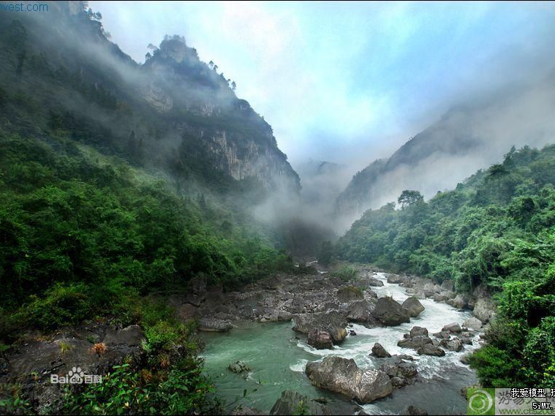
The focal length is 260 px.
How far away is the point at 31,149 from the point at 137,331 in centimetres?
2857

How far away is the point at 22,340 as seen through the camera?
28.3ft

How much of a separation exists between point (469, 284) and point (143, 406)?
31.2m

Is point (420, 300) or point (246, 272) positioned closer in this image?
point (420, 300)

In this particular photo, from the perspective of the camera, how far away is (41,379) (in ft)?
25.7

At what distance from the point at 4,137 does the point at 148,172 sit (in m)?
33.5

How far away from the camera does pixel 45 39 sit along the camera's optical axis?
6639cm

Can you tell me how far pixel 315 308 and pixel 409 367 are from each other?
1283cm

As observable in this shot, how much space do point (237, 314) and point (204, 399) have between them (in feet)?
48.7

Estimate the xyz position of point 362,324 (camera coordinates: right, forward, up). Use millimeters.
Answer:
(6877, 20871, -9419)

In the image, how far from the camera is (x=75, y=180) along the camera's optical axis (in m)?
27.2

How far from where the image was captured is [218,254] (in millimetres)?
30695

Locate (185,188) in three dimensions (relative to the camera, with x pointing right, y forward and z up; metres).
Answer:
(-25.30, 72.69, 5.39)

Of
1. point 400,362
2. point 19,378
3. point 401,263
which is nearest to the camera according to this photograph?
point 19,378

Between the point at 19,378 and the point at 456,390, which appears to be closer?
the point at 19,378

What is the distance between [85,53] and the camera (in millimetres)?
81890

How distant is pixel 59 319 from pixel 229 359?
28.5 feet

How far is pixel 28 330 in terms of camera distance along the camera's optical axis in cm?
908

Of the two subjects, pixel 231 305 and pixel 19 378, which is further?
pixel 231 305

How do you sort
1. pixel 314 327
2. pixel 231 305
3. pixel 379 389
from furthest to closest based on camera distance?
pixel 231 305, pixel 314 327, pixel 379 389

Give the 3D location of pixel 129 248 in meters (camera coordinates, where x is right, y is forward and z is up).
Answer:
(-11.58, 20.78, -3.16)

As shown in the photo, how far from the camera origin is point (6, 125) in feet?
108

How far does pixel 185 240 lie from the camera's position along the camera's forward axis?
1036 inches
